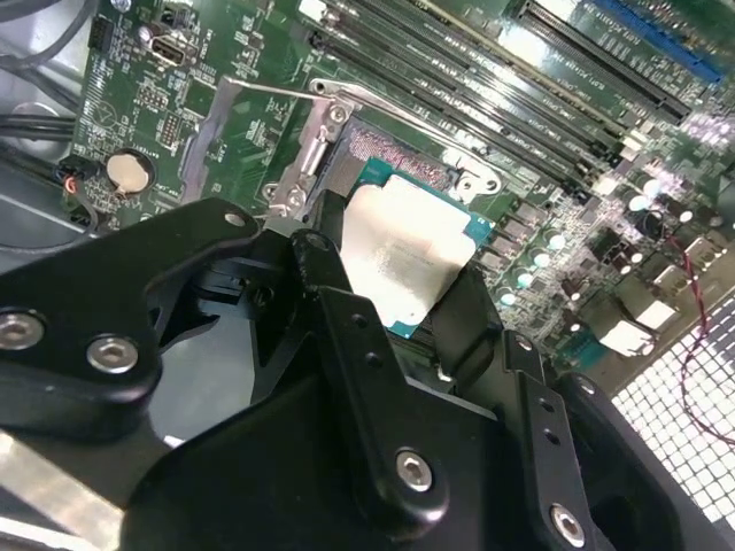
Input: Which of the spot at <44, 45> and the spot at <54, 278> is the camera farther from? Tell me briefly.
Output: The spot at <44, 45>, I'd say.
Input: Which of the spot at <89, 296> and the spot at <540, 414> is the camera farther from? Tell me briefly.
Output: The spot at <540, 414>, I'd say.
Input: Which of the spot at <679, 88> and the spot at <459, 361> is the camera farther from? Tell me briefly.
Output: The spot at <679, 88>, I'd say.
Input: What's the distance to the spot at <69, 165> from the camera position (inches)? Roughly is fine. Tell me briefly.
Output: 8 in.
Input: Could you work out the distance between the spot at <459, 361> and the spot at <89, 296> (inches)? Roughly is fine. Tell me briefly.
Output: Just about 4 in.
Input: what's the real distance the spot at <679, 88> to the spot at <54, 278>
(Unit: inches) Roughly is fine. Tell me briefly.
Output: Around 10 in, point to point.
